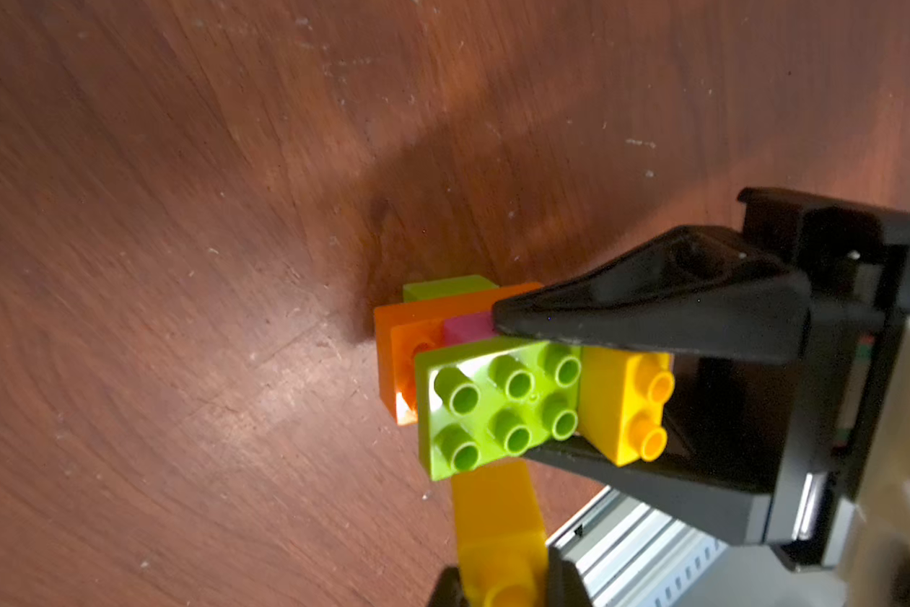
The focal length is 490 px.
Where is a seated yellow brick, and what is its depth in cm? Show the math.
Pixel: (628, 382)
Edge pixels: (619, 465), (629, 351)
Apparent span = sqrt((629 - 619)^2 + (465 - 351)^2) = 114 px
True span: about 3.2 cm
Depth = focal length * true span / apparent span = 490 * 3.2 / 114 = 13.8 cm
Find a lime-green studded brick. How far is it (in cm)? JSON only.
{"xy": [499, 387], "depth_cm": 13.6}
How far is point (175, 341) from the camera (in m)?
0.153
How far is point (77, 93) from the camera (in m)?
0.122
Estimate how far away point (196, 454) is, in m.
0.169
